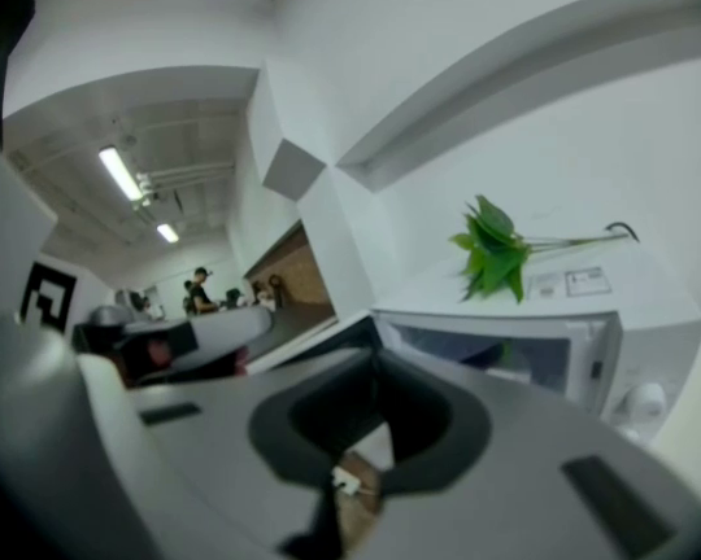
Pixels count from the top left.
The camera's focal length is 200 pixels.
[request] Looking at this photo, what's the depth of the point at (294, 230) (millimetres)? A rough figure will do. Leave out the unit.
[reply] 1422
[request] Looking at this photo, what's the depth of the point at (480, 217) (millimetres)? A rough figure will do. Leave out the unit.
[reply] 219
[request] Looking at this photo, what's the depth of the point at (504, 221) (millimetres)? A rough figure will do. Leave out the unit.
[reply] 225
[request] Looking at this photo, what's the depth of the point at (491, 221) (millimetres)? A rough figure will do. Leave out the unit.
[reply] 214
[request] Looking at this photo, what's the depth of the point at (517, 204) (millimetres)? A rough figure will do. Leave out the unit.
[reply] 404
[request] Looking at this photo, what's the depth of the point at (483, 148) (millimetres)? A rough figure will do. Leave out the unit.
[reply] 408
[request] Give me the range from the camera to the point at (296, 316). In millimetres, please. A rough figure will do. Leave out the unit.
[reply] 1772
